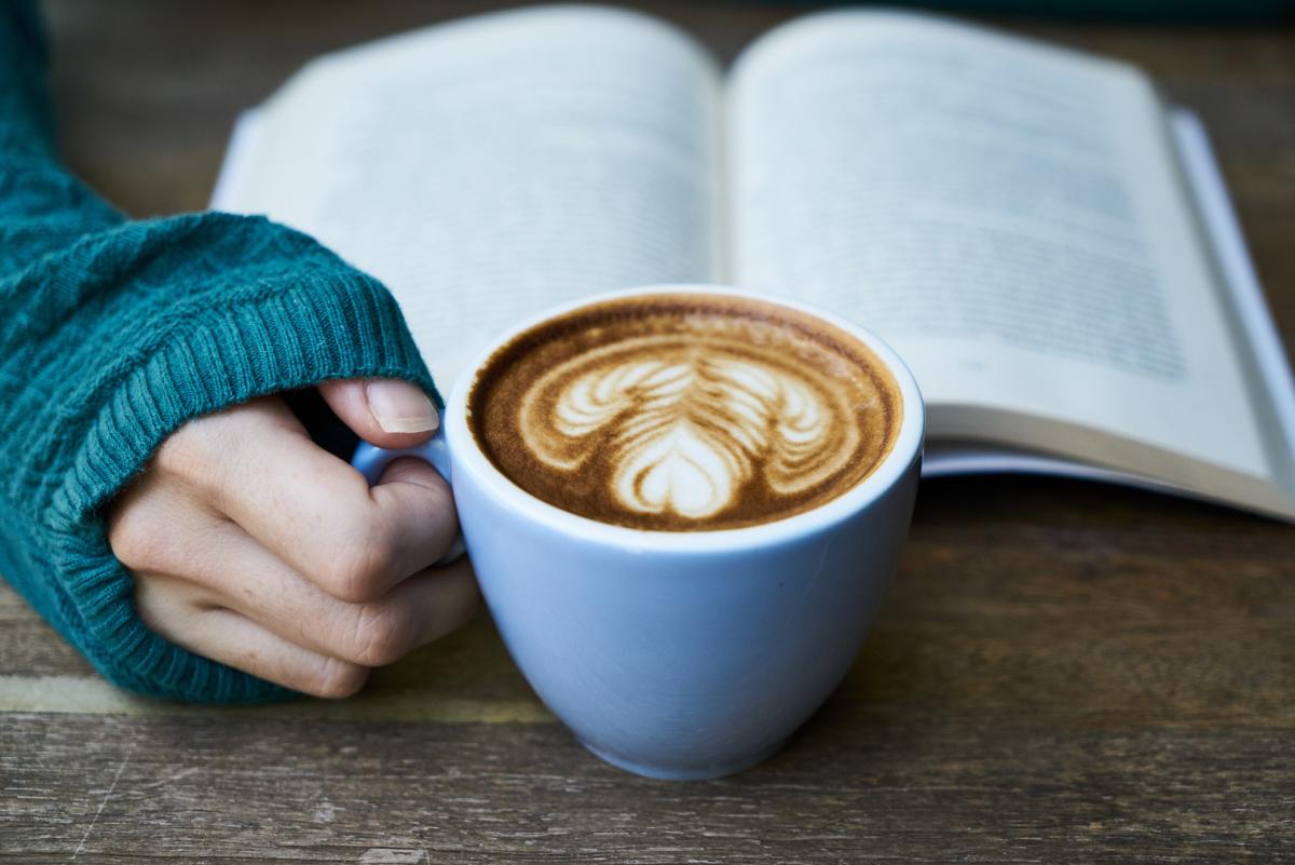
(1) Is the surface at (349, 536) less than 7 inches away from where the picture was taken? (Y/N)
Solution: N.
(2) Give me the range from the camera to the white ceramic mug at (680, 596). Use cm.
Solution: Estimated at 35.5 centimetres.
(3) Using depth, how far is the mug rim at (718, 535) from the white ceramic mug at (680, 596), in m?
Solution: approx 0.014 metres
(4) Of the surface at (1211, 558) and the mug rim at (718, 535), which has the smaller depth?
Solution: The mug rim at (718, 535) is closer.
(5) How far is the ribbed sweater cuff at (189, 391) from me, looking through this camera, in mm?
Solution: 388 millimetres.
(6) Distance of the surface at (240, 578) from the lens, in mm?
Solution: Looks like 397 millimetres.
